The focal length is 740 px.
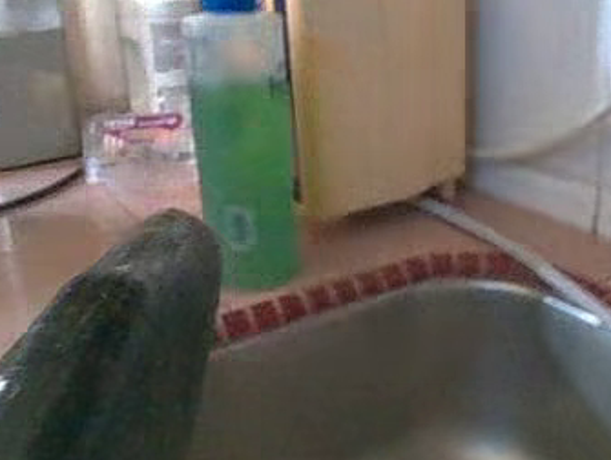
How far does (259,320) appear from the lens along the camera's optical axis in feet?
1.50

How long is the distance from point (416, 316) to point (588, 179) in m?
0.16

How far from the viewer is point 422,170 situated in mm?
567

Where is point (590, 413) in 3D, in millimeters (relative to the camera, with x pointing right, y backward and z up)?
(177, -447, -114)

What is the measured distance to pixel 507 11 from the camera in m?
0.55

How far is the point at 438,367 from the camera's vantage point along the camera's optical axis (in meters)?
0.51

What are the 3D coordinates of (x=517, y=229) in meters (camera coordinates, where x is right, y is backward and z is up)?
(0.160, -0.543, 0.001)

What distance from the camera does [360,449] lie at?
0.51 m

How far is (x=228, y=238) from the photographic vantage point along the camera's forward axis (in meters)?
0.47

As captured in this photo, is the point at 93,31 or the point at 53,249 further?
the point at 93,31

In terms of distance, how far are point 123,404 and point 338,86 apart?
17.89 inches

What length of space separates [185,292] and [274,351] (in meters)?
0.38

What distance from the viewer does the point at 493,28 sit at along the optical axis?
1.855 ft

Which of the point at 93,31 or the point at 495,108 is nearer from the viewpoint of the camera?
the point at 495,108

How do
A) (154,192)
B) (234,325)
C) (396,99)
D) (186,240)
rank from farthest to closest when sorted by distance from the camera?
(154,192), (396,99), (234,325), (186,240)

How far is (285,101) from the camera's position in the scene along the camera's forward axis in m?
0.45

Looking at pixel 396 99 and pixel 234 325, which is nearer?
pixel 234 325

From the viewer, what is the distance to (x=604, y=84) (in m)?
0.49

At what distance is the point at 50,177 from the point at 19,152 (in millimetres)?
59

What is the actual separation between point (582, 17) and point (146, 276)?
1.590ft

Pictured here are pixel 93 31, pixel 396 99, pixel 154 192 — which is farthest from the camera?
pixel 93 31

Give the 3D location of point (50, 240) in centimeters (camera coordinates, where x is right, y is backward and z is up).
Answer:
(-19.6, -59.2, -0.7)

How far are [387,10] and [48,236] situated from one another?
0.32 m
